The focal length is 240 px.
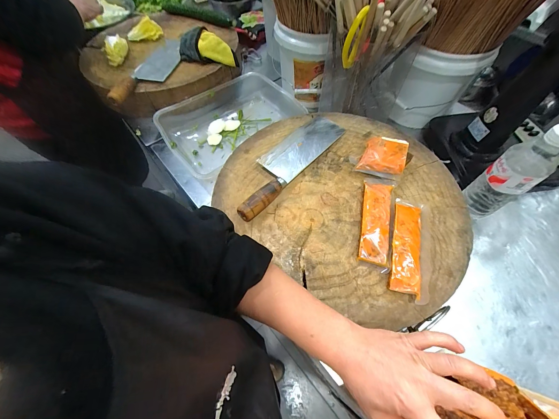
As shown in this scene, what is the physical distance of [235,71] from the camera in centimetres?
71.9

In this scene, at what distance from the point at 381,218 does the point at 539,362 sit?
0.35 metres

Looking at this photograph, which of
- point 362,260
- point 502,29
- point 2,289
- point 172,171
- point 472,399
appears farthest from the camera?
point 172,171

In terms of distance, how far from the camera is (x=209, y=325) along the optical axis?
20.8 centimetres

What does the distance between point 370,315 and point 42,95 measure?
2.834ft

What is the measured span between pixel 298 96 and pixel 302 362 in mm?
1085

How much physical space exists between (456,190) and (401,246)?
0.578 ft

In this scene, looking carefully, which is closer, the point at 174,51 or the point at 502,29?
the point at 502,29

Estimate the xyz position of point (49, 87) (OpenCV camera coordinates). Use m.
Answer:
(-0.557, -0.297, 0.587)

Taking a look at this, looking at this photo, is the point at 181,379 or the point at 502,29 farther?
the point at 502,29

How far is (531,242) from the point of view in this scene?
0.50 meters

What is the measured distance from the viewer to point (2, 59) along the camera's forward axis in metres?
0.53

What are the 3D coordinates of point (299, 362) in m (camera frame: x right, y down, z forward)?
(0.090, 0.685, 1.084)

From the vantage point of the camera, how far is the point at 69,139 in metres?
0.66

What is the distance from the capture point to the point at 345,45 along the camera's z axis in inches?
16.78

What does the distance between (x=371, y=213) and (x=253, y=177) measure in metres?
0.23

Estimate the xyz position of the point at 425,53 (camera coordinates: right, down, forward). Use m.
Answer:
(0.293, -0.314, 0.487)

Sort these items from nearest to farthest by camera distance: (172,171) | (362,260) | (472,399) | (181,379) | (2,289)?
(2,289), (181,379), (472,399), (362,260), (172,171)

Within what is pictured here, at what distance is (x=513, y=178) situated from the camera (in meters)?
0.41

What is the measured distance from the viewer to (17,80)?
0.56m

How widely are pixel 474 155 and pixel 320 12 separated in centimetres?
45.7

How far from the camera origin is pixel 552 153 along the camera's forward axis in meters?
0.37

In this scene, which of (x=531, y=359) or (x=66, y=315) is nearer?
(x=66, y=315)
